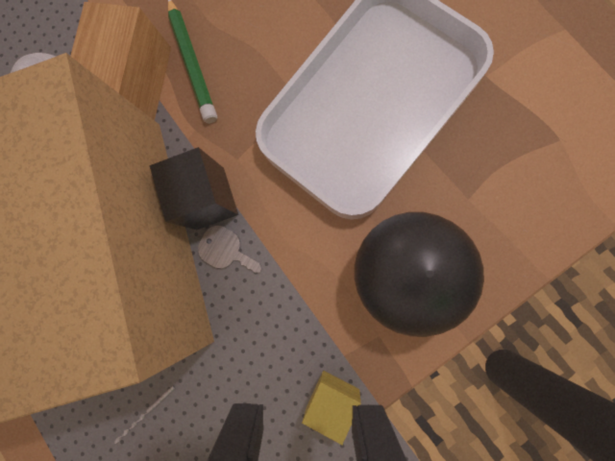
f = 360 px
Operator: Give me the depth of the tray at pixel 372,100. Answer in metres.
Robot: Around 0.251 meters.
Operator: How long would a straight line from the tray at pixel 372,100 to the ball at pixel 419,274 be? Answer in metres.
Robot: Around 0.138 meters.
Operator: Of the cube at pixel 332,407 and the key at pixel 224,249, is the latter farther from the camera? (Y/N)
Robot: Y.
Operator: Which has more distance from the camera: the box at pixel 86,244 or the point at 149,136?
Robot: The point at 149,136.
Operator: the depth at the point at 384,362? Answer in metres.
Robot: Around 0.235 meters.
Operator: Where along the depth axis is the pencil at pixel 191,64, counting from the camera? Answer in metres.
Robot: Around 0.262 meters.
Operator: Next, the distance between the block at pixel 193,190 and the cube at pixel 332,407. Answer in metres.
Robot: Around 0.152 meters.
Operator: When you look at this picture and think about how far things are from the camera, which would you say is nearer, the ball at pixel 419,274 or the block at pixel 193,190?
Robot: The ball.
